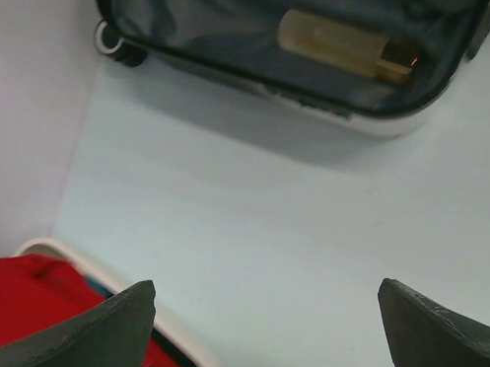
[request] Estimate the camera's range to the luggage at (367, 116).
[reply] 35.1 cm.
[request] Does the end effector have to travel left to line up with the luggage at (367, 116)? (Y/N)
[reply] N.
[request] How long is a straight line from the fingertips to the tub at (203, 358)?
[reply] 33.4 cm.
